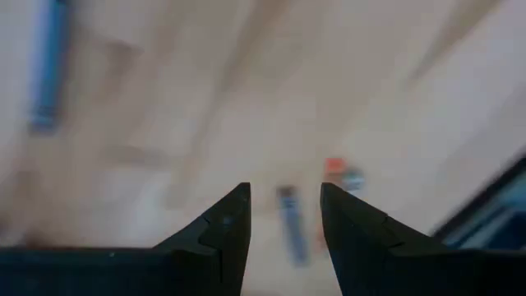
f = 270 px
wrist-cam fingertip alignment to the blue crayon at (289, 226)	Right by 10mm; down by 78mm
estimated depth of the blue crayon at (289, 226)	218mm
